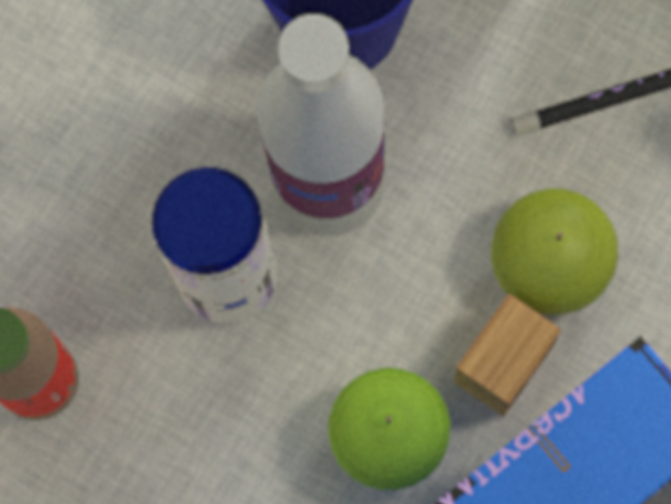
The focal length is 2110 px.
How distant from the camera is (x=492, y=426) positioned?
3.629 feet

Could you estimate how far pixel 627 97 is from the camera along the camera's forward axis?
1.134 m

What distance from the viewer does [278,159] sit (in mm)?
1006

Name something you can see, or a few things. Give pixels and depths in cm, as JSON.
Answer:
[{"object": "pen", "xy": [627, 92], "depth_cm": 113.3}, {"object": "bottle", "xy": [20, 361], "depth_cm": 100.5}]

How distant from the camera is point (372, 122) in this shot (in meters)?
0.991

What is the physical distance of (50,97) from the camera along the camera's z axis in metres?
1.152

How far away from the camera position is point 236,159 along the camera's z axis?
1142 mm

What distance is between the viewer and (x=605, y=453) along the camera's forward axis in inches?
32.04

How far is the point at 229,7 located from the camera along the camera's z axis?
1.160 m
